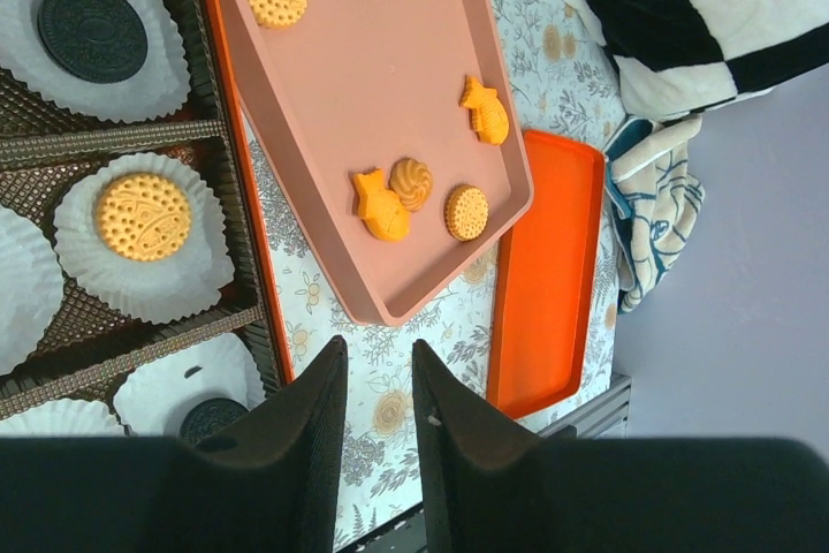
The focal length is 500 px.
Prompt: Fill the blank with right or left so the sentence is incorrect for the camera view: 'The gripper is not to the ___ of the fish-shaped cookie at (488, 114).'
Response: Left

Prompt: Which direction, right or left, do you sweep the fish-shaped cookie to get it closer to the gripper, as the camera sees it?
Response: Left

